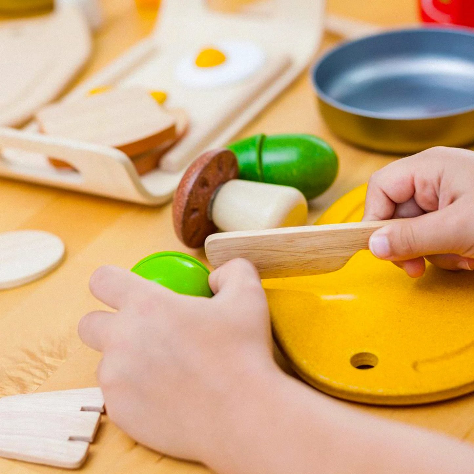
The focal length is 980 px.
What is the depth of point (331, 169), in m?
0.510
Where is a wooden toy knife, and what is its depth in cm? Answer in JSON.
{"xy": [293, 248], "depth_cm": 43.3}
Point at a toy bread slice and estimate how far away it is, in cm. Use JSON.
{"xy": [112, 121], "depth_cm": 56.4}
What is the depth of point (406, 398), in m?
0.403
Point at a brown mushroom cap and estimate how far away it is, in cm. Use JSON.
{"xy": [201, 195], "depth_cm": 47.7}
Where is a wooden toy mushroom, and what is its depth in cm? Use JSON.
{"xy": [230, 200], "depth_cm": 47.8}
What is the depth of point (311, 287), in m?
0.448
